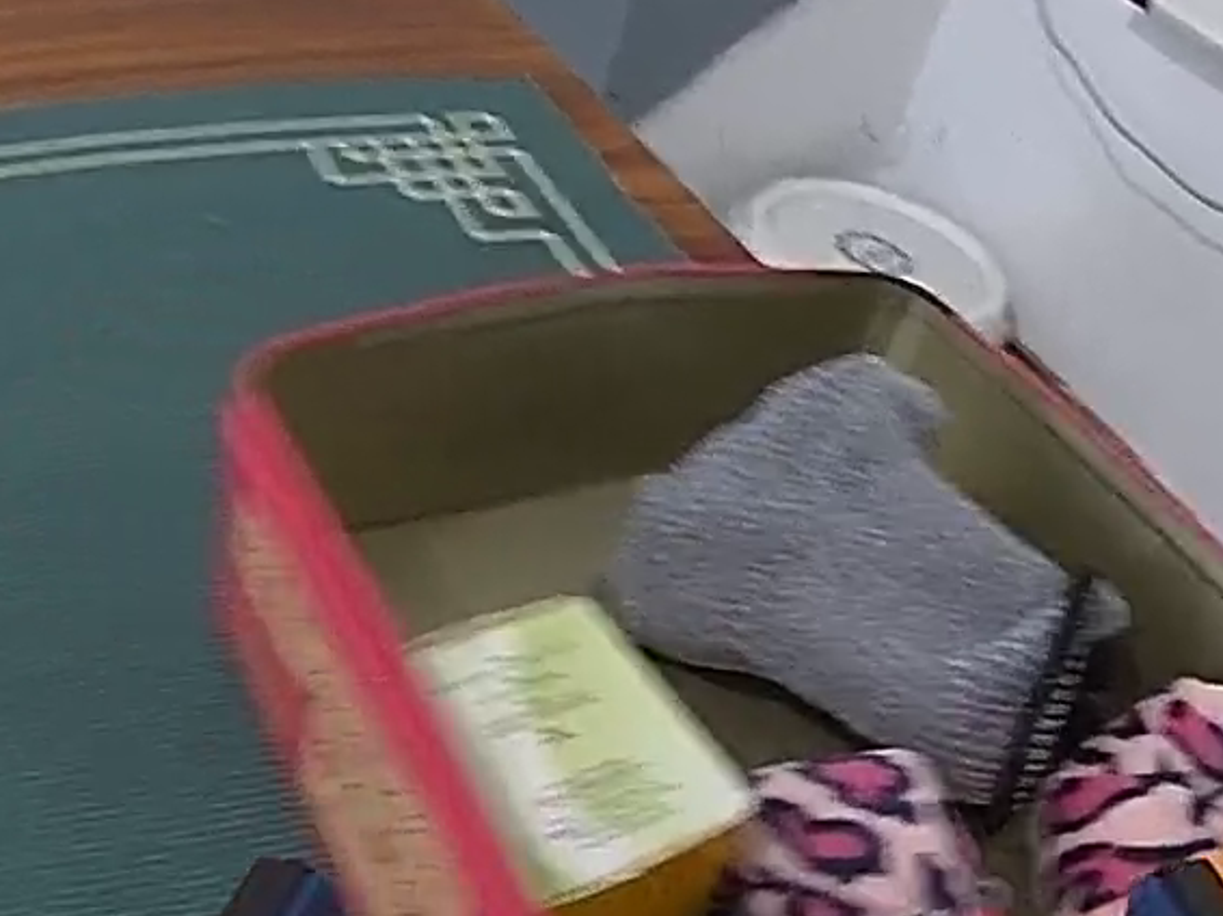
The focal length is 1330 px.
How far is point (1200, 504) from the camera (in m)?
1.323
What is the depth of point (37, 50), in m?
0.430
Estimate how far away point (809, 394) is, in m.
0.264
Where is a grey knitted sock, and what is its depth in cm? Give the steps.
Position in the image: (802, 551)
Opposite edges: (688, 457), (1077, 691)
Apparent span = √((1077 − 688)² + (691 − 457)²) = 454 px
True span ≈ 8.8 cm
Depth = focal length × true span ÷ apparent span = 1330 × 8.8 ÷ 454 = 25.8 cm
